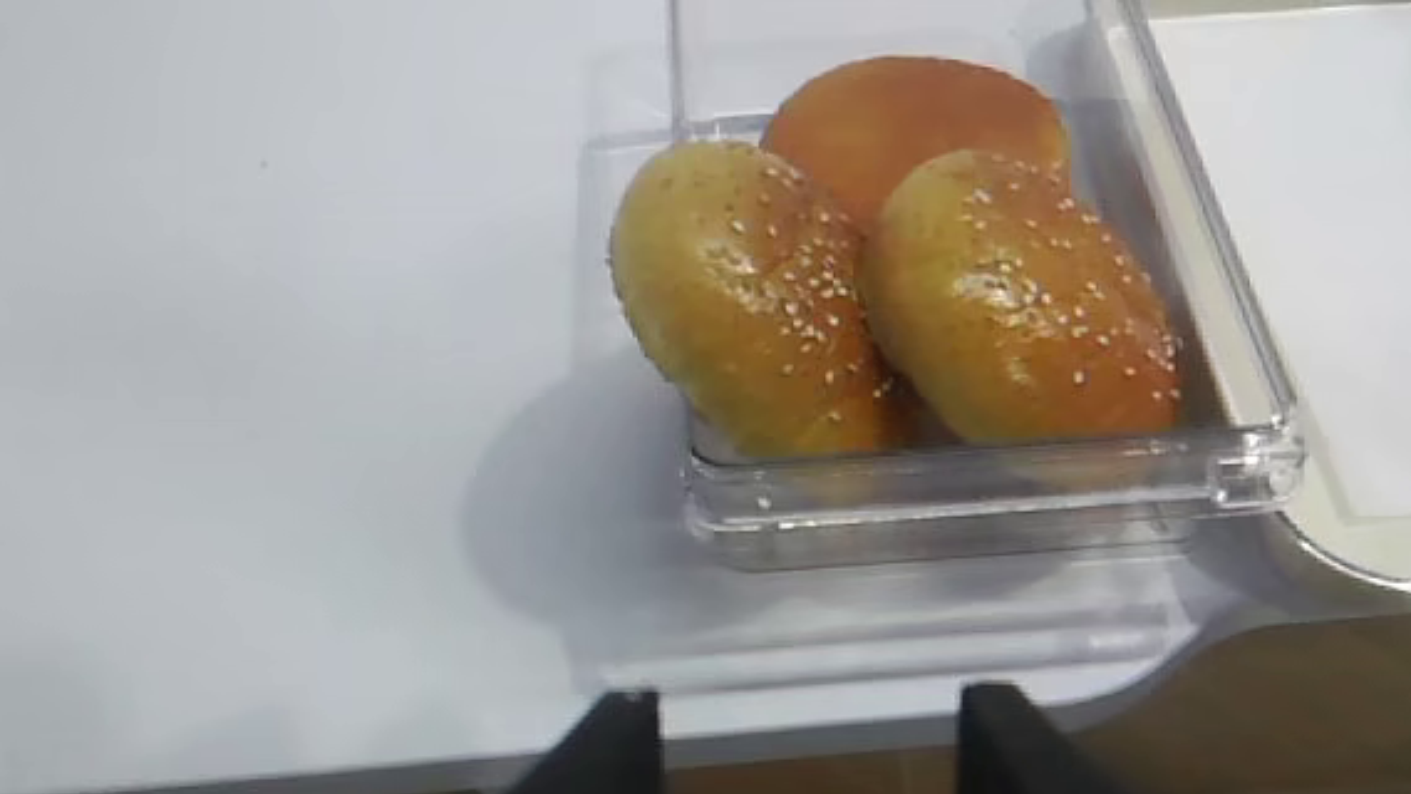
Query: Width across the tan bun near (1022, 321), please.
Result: About 64 millimeters.
